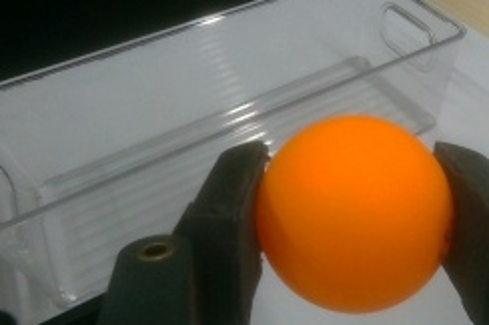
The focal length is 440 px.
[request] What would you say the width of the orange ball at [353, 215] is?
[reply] approx. 1.4in
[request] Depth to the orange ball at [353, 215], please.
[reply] approx. 2.9in
